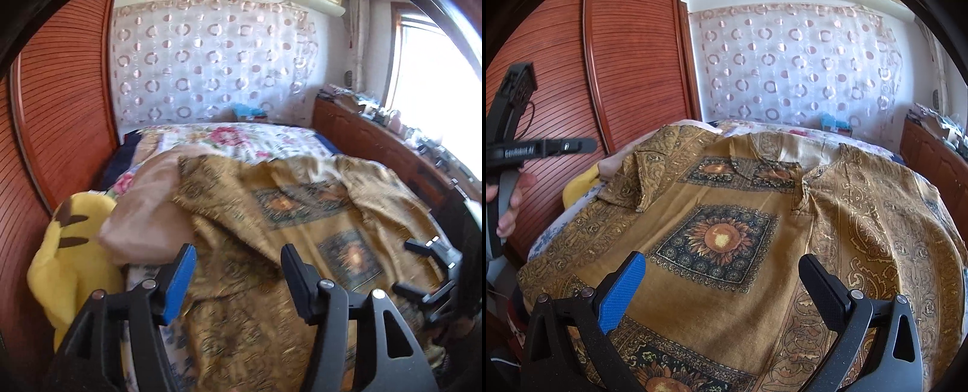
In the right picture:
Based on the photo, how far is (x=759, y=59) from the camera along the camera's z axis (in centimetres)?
151.7

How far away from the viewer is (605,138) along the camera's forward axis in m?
0.713

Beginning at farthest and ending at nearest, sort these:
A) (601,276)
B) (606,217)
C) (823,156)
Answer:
(823,156) → (606,217) → (601,276)

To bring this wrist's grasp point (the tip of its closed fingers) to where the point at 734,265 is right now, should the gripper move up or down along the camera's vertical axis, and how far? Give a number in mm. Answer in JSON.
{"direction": "down", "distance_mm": 20}

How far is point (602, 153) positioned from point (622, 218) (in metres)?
0.725

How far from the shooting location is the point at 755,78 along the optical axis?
1.677 meters

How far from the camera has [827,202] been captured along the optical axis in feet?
0.635

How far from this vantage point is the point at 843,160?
0.274m

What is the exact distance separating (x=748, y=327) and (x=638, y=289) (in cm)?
9.9

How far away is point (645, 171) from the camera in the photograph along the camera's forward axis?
0.913ft

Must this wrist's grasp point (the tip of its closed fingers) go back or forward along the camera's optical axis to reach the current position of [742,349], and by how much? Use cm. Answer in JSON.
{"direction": "back", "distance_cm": 3.5}

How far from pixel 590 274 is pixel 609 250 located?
42 millimetres

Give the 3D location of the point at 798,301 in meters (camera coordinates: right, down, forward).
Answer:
(0.058, 0.078, 0.117)

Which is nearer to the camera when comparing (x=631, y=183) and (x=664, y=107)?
(x=631, y=183)

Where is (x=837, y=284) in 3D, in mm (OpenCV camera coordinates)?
(54, 39, 68)

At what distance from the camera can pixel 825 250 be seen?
14.9cm

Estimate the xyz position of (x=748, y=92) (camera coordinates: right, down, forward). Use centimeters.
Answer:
(29.1, -119.4, 181.3)

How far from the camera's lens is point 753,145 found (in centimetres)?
31.4

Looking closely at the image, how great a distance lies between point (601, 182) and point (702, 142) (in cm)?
22.8

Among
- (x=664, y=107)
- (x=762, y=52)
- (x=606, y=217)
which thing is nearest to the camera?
(x=606, y=217)

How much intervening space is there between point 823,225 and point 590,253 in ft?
0.873

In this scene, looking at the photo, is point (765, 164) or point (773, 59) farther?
point (773, 59)

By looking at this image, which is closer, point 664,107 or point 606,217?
point 606,217

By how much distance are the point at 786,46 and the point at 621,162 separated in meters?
1.964

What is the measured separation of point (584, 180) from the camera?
0.483 metres

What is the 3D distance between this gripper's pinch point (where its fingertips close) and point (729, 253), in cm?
3.8

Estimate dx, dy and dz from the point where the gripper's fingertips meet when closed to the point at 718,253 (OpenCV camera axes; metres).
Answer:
(-0.005, 0.013, 0.037)
